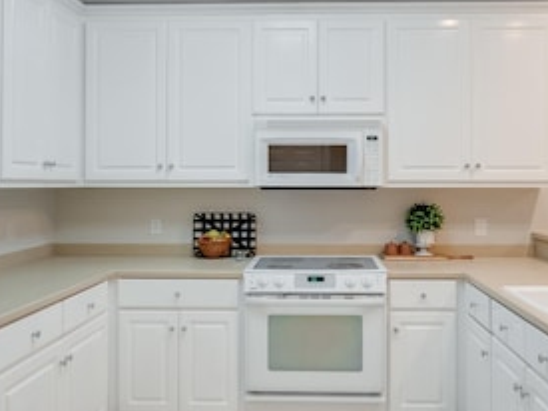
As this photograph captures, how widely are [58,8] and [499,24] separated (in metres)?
2.45

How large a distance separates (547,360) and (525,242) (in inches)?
73.3

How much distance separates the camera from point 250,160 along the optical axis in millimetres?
3372

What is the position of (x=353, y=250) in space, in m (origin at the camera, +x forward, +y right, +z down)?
(3.69, 0.52, 0.28)

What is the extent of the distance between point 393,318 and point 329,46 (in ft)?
5.14

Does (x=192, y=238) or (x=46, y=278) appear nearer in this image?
(x=46, y=278)

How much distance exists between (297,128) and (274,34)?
567mm

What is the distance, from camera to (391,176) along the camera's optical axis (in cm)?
334

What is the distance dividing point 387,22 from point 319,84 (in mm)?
532

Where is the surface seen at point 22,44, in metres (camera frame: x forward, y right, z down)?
(2.69, -1.16, -0.75)

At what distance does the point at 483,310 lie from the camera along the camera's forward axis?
2.71m

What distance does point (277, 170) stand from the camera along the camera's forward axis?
10.9 ft

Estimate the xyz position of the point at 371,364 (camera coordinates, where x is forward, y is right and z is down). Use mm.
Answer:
(3086, 522, 827)

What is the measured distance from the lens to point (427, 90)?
129 inches

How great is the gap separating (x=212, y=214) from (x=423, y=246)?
4.43 feet

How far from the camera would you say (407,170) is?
3.32 meters

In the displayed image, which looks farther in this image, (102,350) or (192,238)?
(192,238)

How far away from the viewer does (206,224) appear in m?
3.74

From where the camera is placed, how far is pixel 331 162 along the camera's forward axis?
3310mm

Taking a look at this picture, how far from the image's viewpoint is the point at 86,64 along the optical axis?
3385 millimetres
